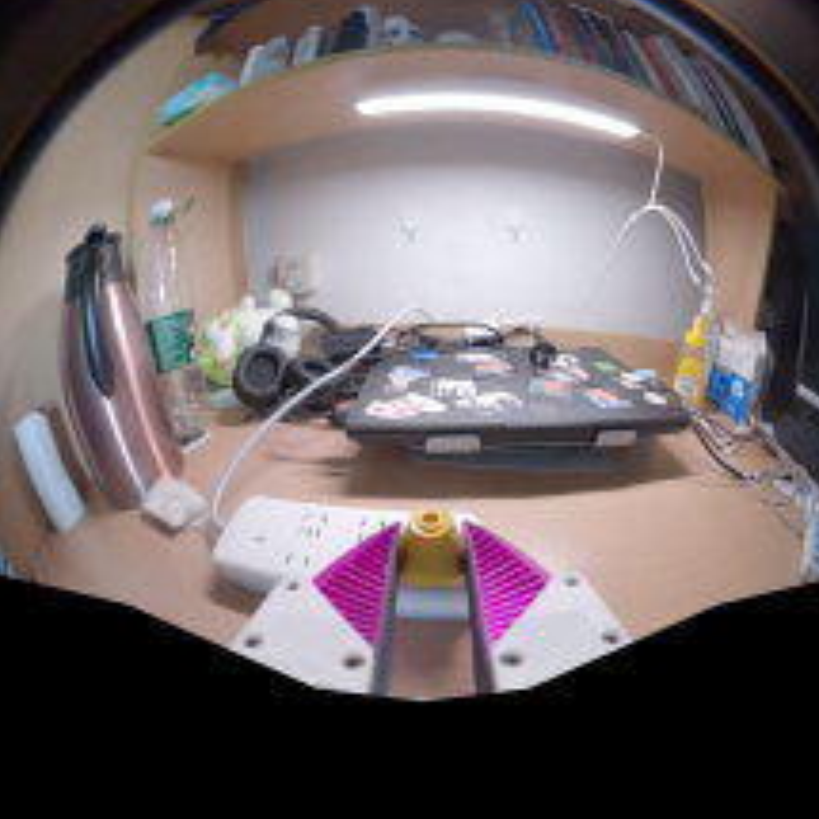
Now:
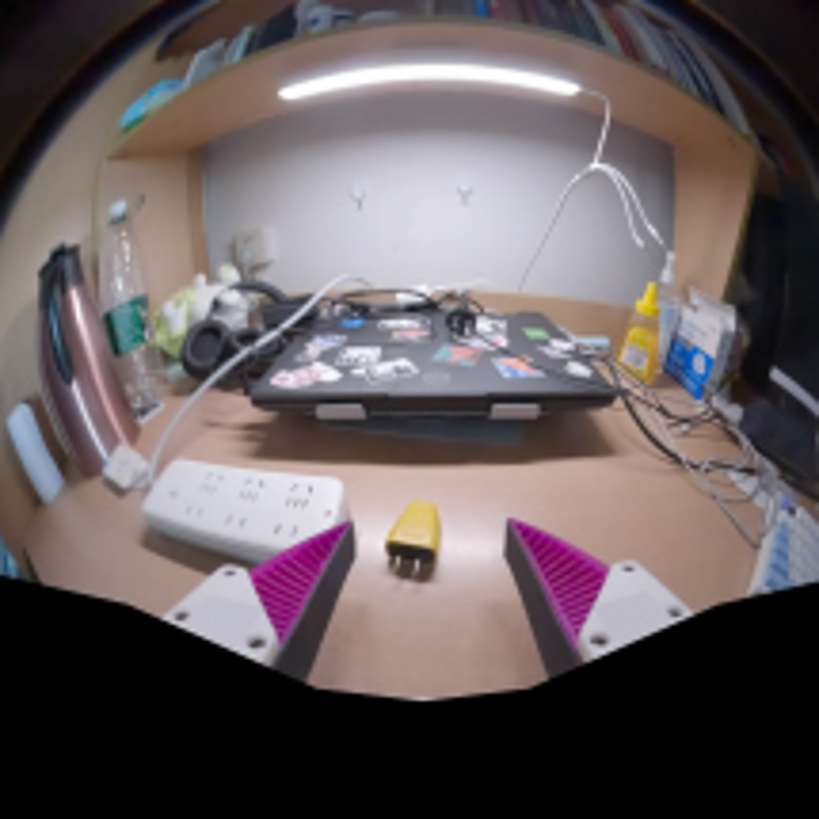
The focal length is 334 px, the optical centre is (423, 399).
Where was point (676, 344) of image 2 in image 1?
[715, 372]
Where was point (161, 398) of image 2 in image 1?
[206, 426]
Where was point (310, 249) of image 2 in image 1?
[358, 280]
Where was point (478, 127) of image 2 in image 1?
[526, 163]
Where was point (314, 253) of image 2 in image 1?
[362, 284]
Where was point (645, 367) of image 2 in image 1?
[695, 394]
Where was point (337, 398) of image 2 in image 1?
[449, 429]
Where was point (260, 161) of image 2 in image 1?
[306, 184]
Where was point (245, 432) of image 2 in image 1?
[324, 467]
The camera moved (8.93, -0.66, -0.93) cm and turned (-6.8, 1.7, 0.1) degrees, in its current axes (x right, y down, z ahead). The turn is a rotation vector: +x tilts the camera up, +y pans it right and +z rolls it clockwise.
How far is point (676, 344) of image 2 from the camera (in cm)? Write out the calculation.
In image 1: (715, 372)
Lens distortion: too large to triangulate
Depth by eye ≈ 44.3 cm
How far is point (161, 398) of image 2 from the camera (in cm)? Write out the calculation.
In image 1: (206, 426)
Lens distortion: too large to triangulate
Depth by eye ≈ 38.1 cm
